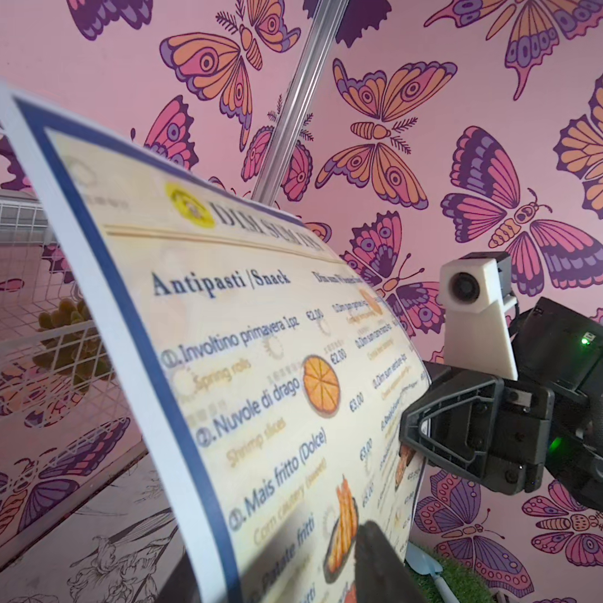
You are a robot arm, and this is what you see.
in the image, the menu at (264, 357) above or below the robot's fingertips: above
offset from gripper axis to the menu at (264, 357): 8 millimetres to the left; 34 millimetres up
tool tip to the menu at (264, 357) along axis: 28 millimetres
